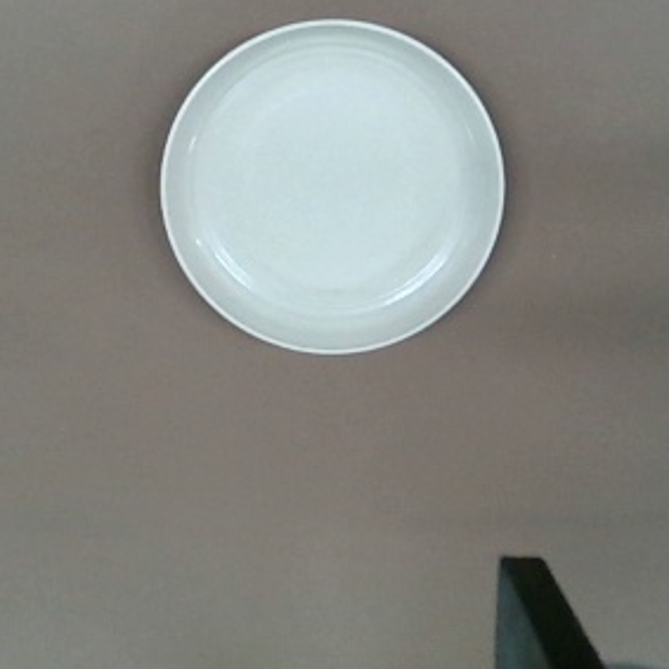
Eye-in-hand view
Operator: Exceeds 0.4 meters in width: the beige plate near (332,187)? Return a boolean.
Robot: false
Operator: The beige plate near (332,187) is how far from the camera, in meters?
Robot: 0.549
